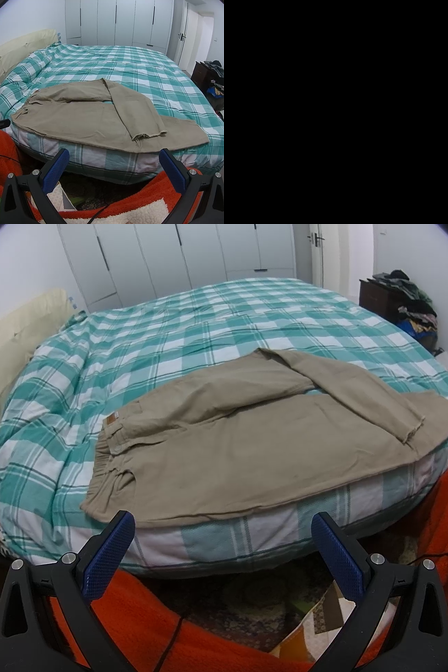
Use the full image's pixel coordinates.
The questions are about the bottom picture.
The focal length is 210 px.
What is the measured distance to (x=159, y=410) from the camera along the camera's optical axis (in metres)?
0.46

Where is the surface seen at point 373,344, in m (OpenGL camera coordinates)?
(0.547, 0.382, -0.566)

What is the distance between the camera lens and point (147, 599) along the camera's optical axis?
0.25 metres

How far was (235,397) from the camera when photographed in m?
0.44

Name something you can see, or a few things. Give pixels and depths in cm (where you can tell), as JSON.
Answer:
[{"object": "beige cotton pants", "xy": [224, 444], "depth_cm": 38.8}, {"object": "green-and-white checked duvet", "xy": [172, 327], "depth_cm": 85.4}, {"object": "orange fleece blanket", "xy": [155, 620]}]

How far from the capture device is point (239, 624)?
544 millimetres

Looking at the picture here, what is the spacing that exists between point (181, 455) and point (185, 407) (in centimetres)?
11.7

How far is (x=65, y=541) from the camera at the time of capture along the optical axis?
0.31 meters

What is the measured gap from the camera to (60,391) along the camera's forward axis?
1.790ft

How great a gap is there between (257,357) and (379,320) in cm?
69.8

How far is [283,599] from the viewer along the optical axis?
577 millimetres

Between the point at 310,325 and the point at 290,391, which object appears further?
the point at 310,325

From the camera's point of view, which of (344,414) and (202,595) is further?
(202,595)

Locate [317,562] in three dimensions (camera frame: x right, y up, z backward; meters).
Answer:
(0.339, -0.409, -0.635)

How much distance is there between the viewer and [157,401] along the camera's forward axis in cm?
51.5

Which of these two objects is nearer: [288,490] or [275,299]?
[288,490]

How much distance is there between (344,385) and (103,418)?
63.4 centimetres

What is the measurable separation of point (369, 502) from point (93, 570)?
1.272ft
